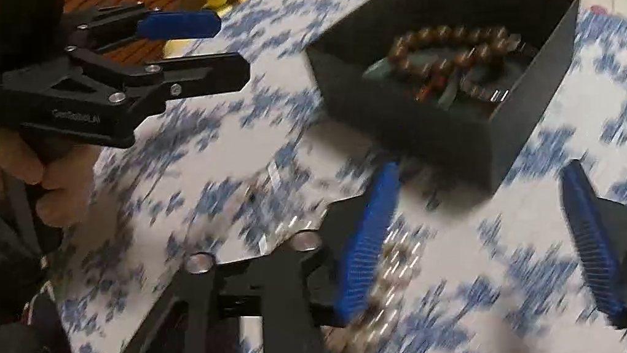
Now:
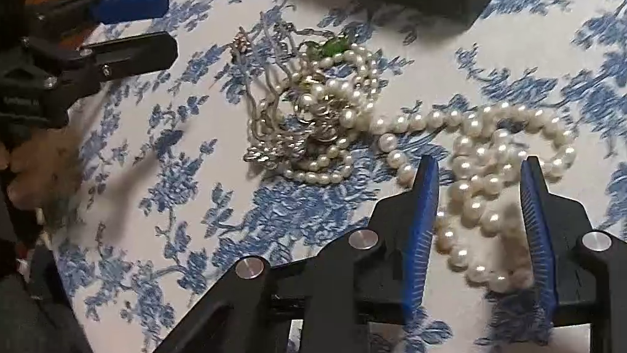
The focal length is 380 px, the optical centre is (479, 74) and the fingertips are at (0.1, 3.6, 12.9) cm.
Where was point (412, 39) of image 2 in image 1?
[435, 205]
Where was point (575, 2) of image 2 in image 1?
[600, 160]
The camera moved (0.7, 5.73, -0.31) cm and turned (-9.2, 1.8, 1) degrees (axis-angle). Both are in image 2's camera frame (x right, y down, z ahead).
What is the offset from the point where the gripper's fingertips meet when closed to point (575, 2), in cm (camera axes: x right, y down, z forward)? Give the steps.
Same point in image 1: (600, 160)
Lens distortion: too large to triangulate
Estimated depth ~ 21.5 cm
Right of the camera ~ 5.6 cm
Down from the camera ~ -4.3 cm
Offset = (right, down, depth) - fingertips = (5.6, -4.3, 21.5) - (0.1, 3.6, 12.9) = (5.5, -7.9, 8.6) cm
Between the fingers? no
